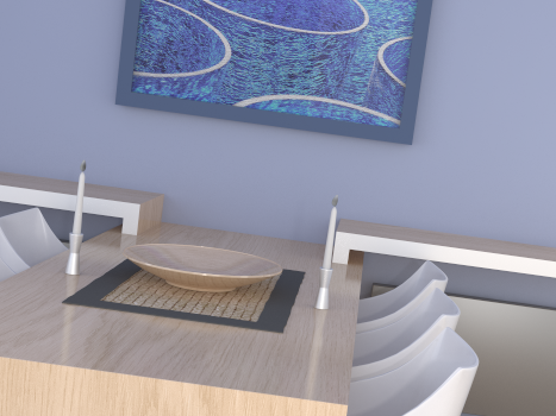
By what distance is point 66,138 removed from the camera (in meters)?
4.59

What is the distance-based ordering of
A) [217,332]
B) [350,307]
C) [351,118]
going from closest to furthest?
[217,332] → [350,307] → [351,118]

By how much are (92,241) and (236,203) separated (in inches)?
34.0

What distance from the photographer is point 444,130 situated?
14.6 feet

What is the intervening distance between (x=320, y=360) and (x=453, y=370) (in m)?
0.37

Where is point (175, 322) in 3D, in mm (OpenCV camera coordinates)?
(-265, 300, 2764)

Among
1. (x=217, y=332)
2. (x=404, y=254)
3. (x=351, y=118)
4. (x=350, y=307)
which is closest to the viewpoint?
(x=217, y=332)

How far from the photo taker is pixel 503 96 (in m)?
4.40

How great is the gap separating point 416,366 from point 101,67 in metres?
2.32

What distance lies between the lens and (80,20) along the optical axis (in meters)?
4.54

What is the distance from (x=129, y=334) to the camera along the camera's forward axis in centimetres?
258

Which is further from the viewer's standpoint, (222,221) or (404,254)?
(222,221)

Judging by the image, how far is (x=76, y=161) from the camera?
4.60 m

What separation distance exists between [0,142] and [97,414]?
2599 millimetres

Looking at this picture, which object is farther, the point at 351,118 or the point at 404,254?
the point at 351,118

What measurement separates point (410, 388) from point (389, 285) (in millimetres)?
1696

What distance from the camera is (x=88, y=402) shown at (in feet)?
7.41

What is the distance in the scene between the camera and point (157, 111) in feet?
14.9

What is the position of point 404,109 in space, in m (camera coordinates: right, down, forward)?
(0.52, -0.41, 4.38)

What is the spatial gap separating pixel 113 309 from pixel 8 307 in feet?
0.88

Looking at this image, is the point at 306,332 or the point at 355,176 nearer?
the point at 306,332

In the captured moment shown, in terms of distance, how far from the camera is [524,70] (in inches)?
172

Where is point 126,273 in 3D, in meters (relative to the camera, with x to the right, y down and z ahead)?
(-0.47, 0.21, 3.32)
